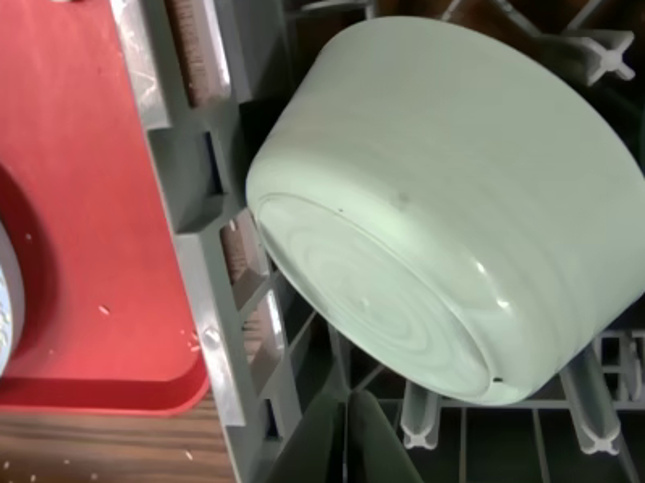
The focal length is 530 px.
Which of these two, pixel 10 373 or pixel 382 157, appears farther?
pixel 10 373

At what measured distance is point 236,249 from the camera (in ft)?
0.557

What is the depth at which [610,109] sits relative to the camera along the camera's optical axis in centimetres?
17.1

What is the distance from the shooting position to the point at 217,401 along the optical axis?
0.168 metres

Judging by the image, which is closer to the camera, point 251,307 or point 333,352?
point 251,307

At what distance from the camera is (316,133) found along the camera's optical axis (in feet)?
0.384

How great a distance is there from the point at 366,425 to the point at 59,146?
0.808 ft

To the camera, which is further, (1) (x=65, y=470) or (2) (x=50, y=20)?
(1) (x=65, y=470)

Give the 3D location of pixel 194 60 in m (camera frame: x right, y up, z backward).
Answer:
(-0.037, 0.053, -0.152)

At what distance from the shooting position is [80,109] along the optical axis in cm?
25.5

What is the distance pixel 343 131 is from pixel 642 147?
113 mm

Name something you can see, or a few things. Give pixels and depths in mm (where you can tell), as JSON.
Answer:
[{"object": "rack wall", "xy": [180, 96], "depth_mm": 142}, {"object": "mint-green bowl", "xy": [459, 210]}]

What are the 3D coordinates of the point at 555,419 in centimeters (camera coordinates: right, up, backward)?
(10.1, -7.7, -22.4)

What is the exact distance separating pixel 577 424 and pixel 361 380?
0.121m

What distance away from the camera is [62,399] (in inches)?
12.96

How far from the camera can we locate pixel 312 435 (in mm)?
75

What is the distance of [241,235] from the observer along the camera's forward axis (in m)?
0.171

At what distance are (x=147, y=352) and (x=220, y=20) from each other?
207mm
